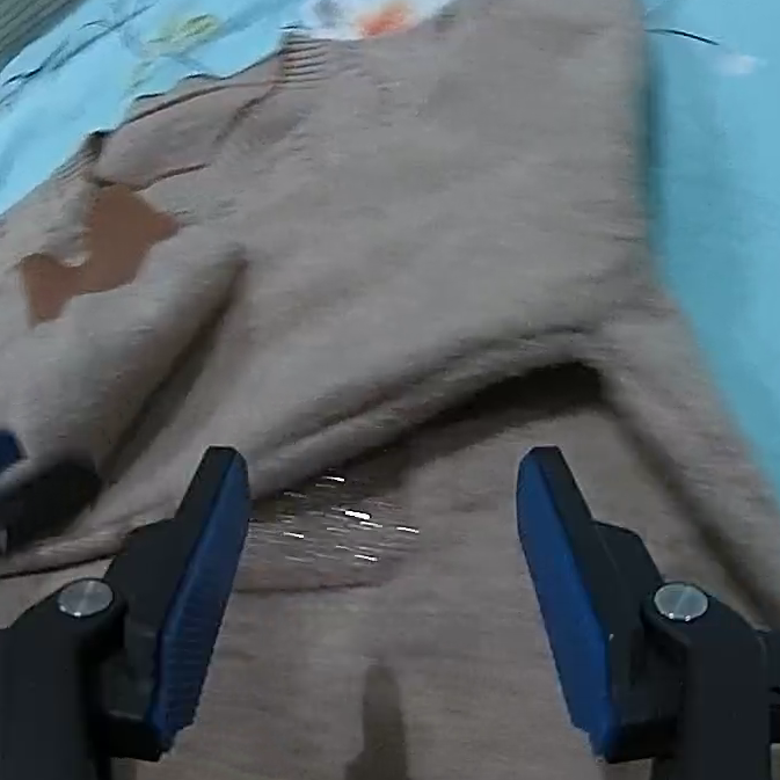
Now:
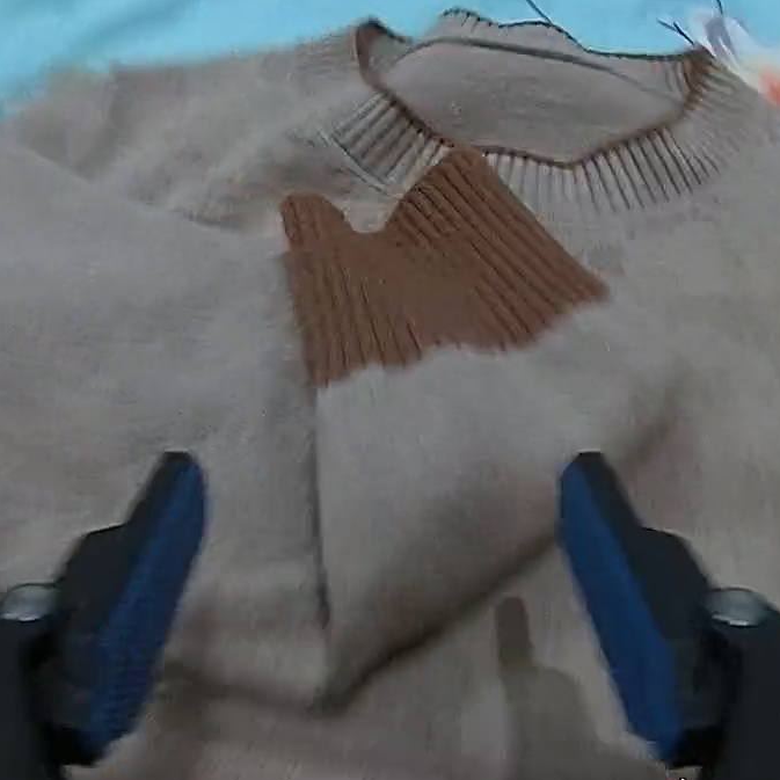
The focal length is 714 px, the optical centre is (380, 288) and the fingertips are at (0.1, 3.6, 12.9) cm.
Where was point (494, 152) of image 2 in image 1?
[159, 178]
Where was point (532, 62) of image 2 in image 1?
[179, 107]
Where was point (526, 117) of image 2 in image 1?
[178, 146]
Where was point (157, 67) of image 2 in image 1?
out of view
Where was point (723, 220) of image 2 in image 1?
[304, 144]
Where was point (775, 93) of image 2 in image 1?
[370, 30]
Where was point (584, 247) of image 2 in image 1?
[206, 209]
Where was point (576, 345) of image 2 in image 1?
[159, 266]
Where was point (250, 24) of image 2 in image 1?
[37, 169]
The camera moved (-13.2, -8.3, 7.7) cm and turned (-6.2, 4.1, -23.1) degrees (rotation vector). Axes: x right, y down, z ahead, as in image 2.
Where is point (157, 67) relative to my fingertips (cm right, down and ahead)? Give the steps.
In image 1: out of view, so can't triangulate
Depth by eye: about 29.3 cm
Right of the camera: about -9.9 cm
Down from the camera: about -9.7 cm
From the fingertips = (right, down, depth) - fingertips = (-9.9, -9.7, 29.3) - (0.1, 3.6, 12.9) = (-10.0, -13.3, 16.4) cm
Is that point where the fingertips would close? no
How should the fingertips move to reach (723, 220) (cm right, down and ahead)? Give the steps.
In image 1: (304, 144)
Lens distortion: too large to triangulate
Depth by eye: about 21.0 cm
Right of the camera: about 11.0 cm
Down from the camera: about -2.2 cm
From the fingertips = (right, down, depth) - fingertips = (11.0, -2.2, 21.0) - (0.1, 3.6, 12.9) = (10.9, -5.8, 8.1) cm
Is that point where the fingertips would close? no
